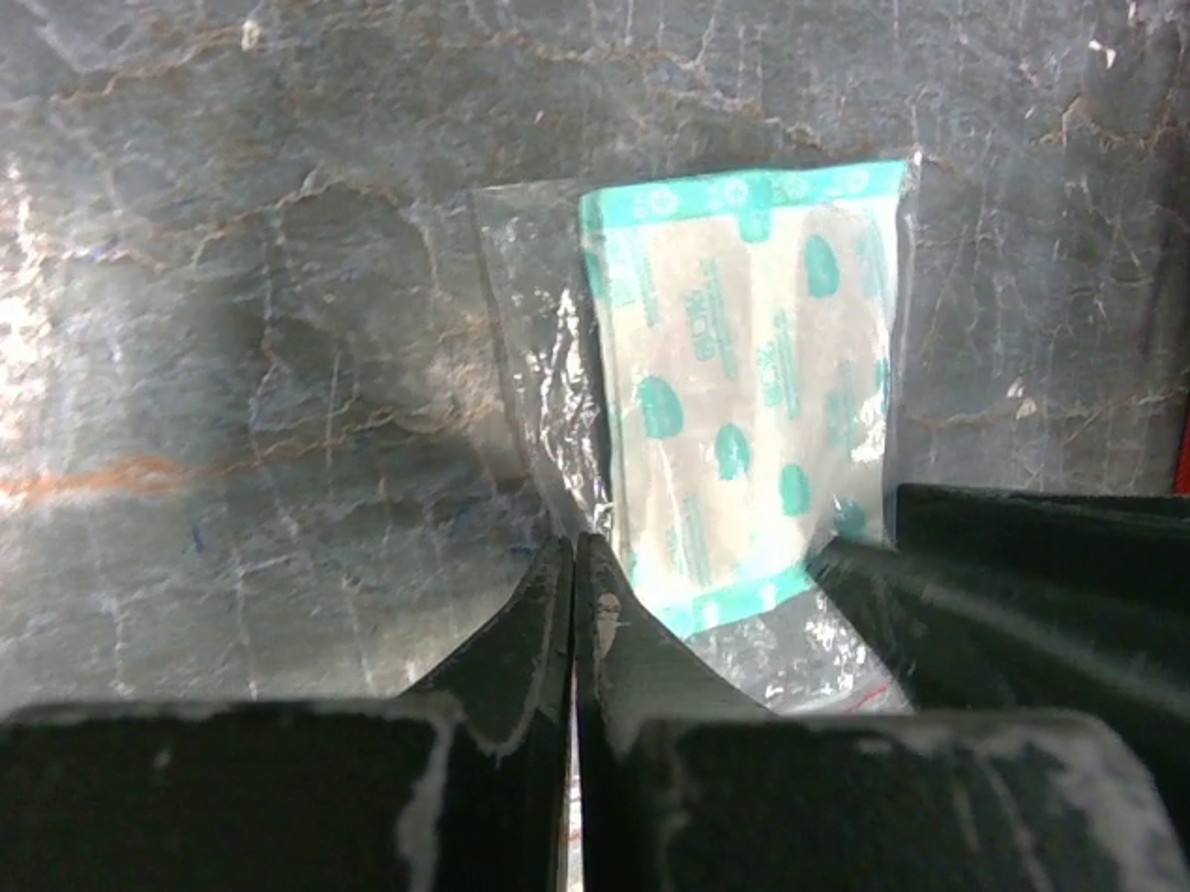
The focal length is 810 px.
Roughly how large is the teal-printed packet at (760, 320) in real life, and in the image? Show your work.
Real size ≈ 8.7 cm
Opposite edges: (745, 170), (788, 597)
Size in the image = √((788 - 745)² + (597 - 170)²) = 429 px
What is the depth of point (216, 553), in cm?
12.8
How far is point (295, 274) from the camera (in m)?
0.12
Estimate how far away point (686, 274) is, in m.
0.14
